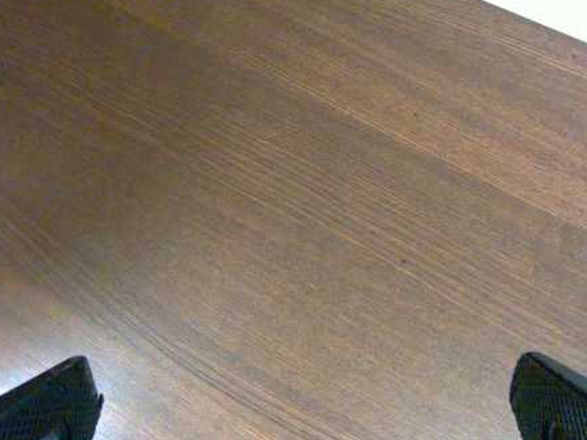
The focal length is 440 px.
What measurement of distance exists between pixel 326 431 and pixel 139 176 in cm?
28.4

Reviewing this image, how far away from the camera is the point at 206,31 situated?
427 millimetres

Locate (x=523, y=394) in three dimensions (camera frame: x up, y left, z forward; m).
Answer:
(-0.037, -0.049, 0.090)

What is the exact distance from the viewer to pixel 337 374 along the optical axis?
1.210 ft

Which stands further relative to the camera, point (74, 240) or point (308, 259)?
point (74, 240)

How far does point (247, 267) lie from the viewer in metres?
0.392

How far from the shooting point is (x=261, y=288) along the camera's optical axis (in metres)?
0.388

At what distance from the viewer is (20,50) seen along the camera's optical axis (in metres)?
0.458

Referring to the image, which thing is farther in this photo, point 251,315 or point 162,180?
point 162,180

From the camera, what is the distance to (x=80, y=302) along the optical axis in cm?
41.3

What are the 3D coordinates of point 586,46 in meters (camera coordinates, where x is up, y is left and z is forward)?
(0.152, -0.256, 0.370)

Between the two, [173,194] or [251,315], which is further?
[173,194]

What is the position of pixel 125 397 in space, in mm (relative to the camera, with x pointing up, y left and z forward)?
(-160, 150, 395)

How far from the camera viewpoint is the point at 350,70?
0.400 metres

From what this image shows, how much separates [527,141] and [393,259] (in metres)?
0.153

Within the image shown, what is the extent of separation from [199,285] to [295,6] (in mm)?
278

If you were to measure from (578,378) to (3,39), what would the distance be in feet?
1.857

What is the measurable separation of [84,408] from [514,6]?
442 millimetres

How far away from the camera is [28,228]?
43.1 cm

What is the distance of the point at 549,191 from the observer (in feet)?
1.180

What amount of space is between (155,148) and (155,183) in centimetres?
3.4
